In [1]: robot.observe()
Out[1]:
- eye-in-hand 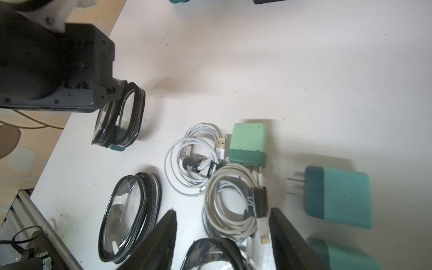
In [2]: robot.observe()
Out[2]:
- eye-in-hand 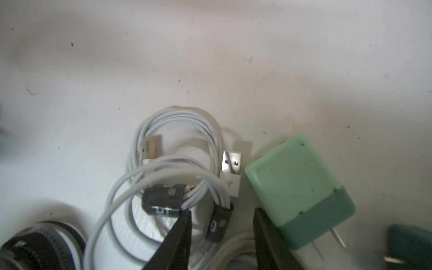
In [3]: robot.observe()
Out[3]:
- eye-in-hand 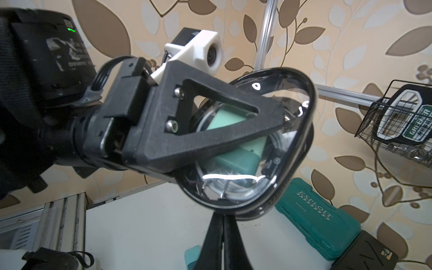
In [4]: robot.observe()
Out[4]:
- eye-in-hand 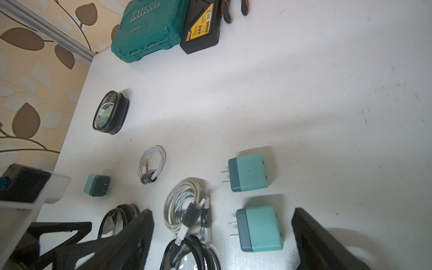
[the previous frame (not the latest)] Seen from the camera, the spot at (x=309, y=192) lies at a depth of 0.592m.
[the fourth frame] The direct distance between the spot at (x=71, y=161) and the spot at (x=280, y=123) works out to 0.611m.
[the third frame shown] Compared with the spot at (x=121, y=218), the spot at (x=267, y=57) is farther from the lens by 0.276m.
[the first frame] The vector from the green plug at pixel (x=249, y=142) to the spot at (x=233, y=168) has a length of 0.033m.
